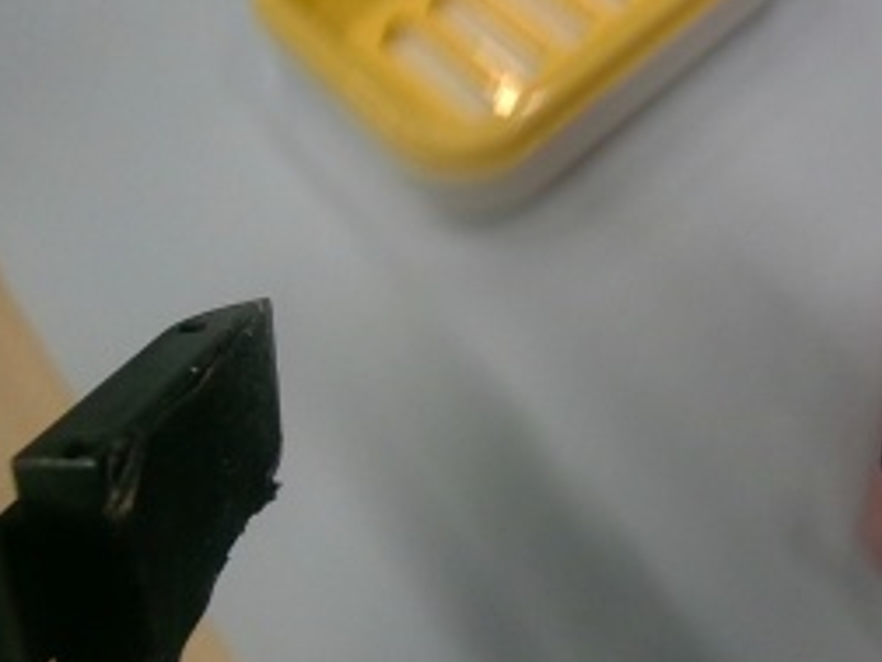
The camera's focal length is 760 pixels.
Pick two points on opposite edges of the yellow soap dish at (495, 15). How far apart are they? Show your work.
Real size ≈ 11.0 cm
Edges: (278, 36), (719, 36)
Size in pixels = 719 − 278 = 441 px
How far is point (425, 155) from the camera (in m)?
0.168
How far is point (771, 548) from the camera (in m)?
0.165
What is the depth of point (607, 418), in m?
0.178
